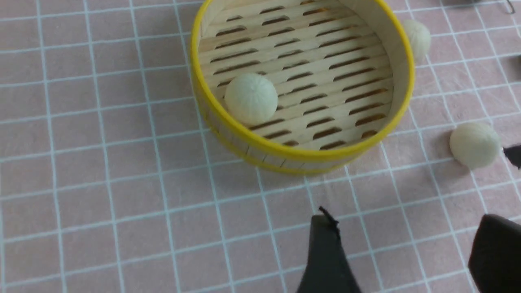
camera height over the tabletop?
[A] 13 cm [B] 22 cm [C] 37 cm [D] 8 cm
[C]
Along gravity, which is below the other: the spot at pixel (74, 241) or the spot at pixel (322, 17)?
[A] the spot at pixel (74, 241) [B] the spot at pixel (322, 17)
[A]
